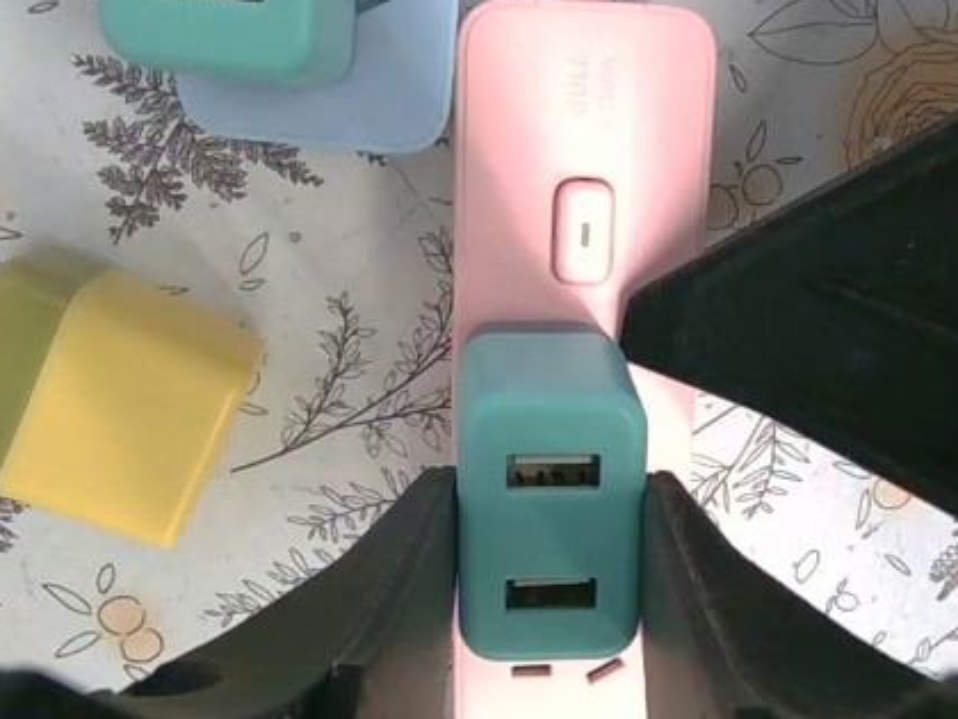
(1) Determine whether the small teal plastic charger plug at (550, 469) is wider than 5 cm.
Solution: no
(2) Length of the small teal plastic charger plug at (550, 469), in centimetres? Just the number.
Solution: 5
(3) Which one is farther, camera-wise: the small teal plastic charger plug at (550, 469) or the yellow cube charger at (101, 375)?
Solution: yellow cube charger
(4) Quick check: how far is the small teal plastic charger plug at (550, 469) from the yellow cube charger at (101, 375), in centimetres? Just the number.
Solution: 8
